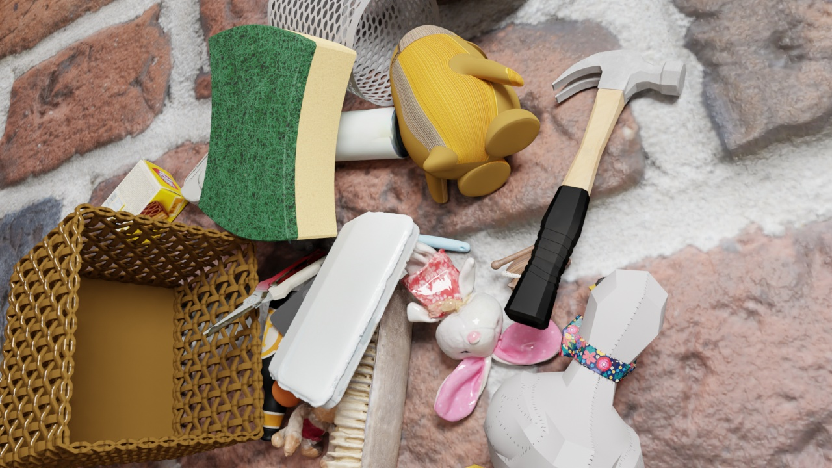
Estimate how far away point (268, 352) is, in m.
0.716
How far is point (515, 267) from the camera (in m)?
0.629
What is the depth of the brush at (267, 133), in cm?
73.4
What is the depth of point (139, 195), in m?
0.907
